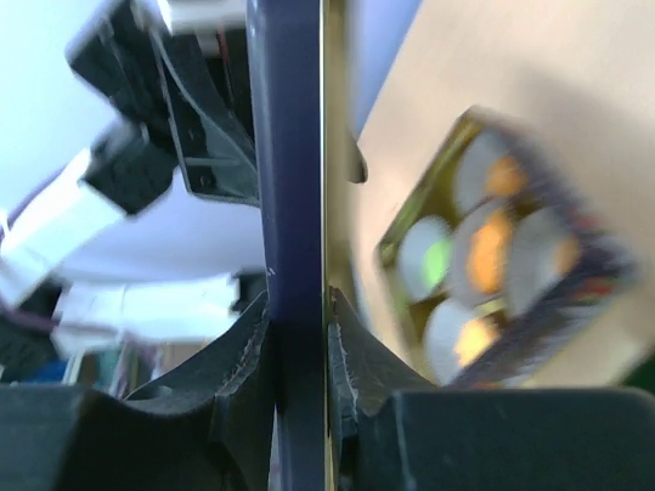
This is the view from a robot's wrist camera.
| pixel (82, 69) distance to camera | 13.3 in |
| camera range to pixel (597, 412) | 1.3 in |
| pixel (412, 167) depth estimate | 21.5 in |
